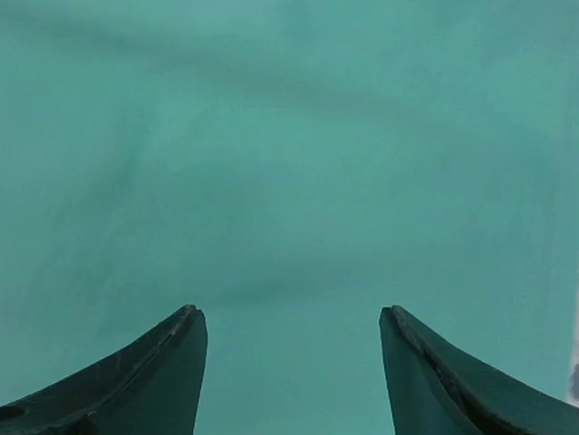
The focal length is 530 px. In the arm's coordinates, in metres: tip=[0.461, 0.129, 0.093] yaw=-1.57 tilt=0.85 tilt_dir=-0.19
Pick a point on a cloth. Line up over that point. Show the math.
Cloth: pixel (118, 130)
Where the gripper would land: (255, 289)
Error right in the image ~ -0.054 m
Error up in the image ~ 0.064 m
Image right, in the arm's axes = (cos(yaw), sin(yaw)) = (cos(-1.57), sin(-1.57)) = (0.001, -1.000)
Image up, in the arm's axes = (-sin(yaw), cos(yaw)) = (1.000, 0.001)
Move = error right * image right + error up * image up = -0.054 * (0.001, -1.000) + 0.064 * (1.000, 0.001) = (0.064, 0.054) m
Goal = tip + move = (0.461, 0.129) + (0.064, 0.054) = (0.525, 0.183) m
Length of the move = sqrt(0.064**2 + 0.054**2) = 0.084 m
Lined up already (within 0.02 m)? 0.084 >= 0.02, so no
